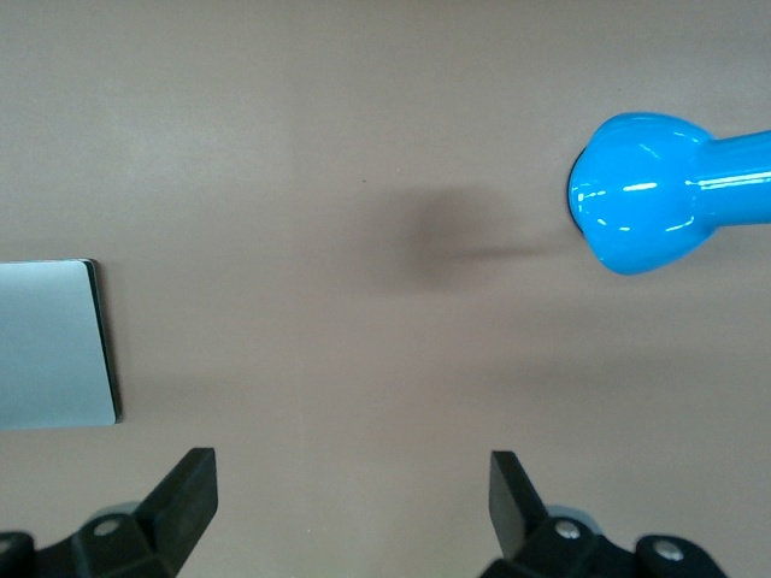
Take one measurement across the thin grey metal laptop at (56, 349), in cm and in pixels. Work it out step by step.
Physical size ≈ 21.1 cm
Opposite edges: (53, 261), (59, 426)
Size in the image = sqrt((59 - 53)^2 + (426 - 261)^2) = 165 px
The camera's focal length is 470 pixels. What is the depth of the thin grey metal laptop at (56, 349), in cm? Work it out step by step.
Depth = focal length * physical size / size in the image = 470 * 21.1 / 165 = 60.1 cm
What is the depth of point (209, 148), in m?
0.54
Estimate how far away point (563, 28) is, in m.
0.52
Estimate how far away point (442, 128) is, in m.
0.54
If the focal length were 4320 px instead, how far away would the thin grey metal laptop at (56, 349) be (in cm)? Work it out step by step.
Depth = focal length * physical size / size in the image = 4320 * 21.1 / 165 = 552.4 cm
